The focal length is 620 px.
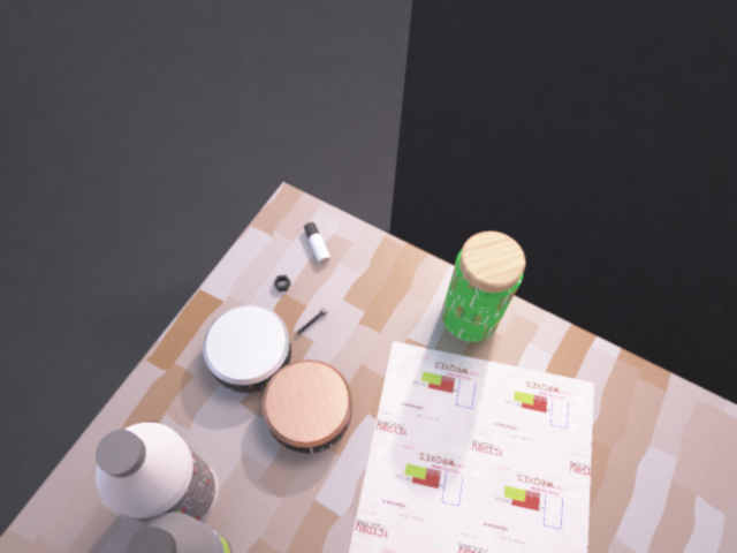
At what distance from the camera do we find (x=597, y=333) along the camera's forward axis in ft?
4.302

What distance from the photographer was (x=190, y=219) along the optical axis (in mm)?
1446

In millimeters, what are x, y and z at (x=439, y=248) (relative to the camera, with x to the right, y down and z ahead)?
(157, -63, 1367)

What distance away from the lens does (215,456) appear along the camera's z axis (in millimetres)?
587

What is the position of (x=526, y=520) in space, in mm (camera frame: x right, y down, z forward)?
(146, 224, 567)

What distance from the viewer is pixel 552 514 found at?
570mm

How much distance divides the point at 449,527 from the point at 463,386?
13.5 cm

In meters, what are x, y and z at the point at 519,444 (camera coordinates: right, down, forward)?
(0.148, 0.163, 0.600)

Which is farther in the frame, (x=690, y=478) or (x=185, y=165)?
(x=185, y=165)

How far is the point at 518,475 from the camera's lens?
586 mm

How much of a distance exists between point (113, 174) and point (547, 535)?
131.8cm

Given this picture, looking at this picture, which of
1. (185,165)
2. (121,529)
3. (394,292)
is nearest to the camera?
(121,529)

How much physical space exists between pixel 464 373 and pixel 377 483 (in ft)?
0.464

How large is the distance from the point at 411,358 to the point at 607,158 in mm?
499

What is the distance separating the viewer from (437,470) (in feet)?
1.923

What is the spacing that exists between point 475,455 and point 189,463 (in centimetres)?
27.1

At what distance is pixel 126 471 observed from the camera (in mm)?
411

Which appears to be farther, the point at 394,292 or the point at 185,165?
the point at 185,165

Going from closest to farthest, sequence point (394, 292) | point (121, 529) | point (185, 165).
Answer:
point (121, 529)
point (394, 292)
point (185, 165)

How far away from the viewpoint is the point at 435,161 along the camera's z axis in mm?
1137

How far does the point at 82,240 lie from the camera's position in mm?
1412

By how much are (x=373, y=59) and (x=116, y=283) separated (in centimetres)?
91.2
